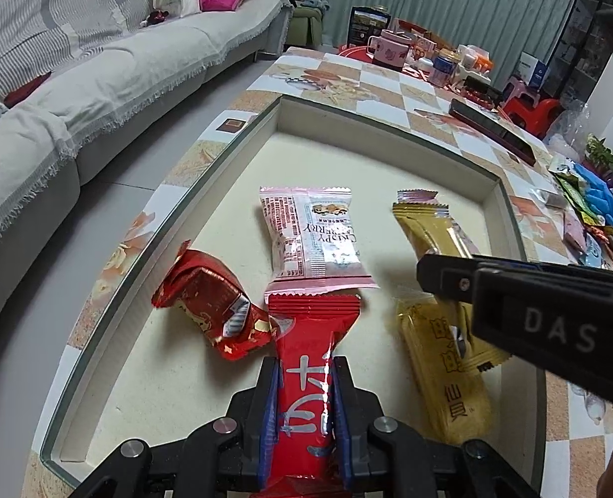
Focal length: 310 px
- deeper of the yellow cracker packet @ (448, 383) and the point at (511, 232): the point at (511, 232)
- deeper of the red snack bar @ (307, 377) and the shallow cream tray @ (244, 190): the shallow cream tray
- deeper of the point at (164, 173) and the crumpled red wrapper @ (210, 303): the point at (164, 173)
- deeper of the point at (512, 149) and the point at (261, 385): the point at (512, 149)
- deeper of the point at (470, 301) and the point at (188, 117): the point at (188, 117)
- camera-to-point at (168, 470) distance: 5.5 centimeters
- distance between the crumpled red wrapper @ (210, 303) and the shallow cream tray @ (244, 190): 10.5 centimeters
